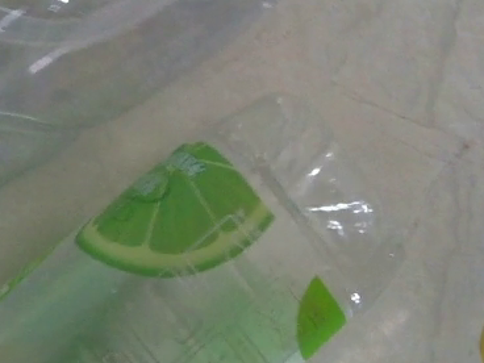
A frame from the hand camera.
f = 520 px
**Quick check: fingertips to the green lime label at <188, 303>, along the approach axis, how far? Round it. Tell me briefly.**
About 1 centimeter along the axis.

